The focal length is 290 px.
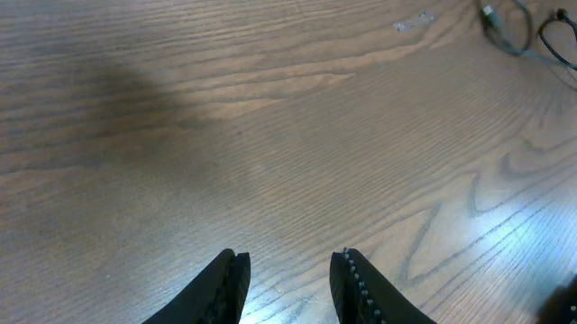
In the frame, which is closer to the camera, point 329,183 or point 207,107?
point 207,107

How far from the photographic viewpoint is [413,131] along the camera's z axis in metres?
0.358

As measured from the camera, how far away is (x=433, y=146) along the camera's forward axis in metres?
0.365

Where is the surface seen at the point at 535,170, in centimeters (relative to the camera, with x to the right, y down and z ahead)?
(36.4, 1.2, 42.9)

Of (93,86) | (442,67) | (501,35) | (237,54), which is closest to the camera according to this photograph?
(93,86)

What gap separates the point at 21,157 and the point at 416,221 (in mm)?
367

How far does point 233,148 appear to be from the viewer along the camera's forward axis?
10.70 inches

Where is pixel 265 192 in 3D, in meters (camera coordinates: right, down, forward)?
(-0.023, 0.028, 0.274)

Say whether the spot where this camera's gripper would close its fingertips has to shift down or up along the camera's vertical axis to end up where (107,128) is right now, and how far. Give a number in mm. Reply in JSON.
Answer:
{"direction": "up", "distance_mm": 61}

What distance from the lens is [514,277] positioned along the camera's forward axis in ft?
1.199

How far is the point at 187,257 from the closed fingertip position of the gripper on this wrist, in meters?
0.171

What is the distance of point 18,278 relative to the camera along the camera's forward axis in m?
0.197

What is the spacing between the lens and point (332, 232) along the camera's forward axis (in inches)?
11.38

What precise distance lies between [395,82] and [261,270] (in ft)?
0.896

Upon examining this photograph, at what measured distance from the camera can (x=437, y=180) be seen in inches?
13.98

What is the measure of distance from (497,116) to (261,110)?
1.173 feet

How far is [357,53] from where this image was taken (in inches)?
13.93

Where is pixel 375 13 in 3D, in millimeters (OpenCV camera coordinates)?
(111, -194, 381)

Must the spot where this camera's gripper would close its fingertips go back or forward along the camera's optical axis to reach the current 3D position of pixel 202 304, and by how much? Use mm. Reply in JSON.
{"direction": "back", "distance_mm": 34}

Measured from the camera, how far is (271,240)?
26.6 cm

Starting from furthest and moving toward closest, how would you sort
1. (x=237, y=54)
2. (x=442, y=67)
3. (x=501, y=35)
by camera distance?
1. (x=501, y=35)
2. (x=442, y=67)
3. (x=237, y=54)

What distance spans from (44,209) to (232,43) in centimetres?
21.3

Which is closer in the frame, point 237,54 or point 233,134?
point 233,134

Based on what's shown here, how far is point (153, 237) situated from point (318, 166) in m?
0.163

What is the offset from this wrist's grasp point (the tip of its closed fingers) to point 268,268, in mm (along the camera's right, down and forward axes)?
(-19, 61, 164)

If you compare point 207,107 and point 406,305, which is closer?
point 406,305

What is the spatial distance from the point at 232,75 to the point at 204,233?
0.153 m
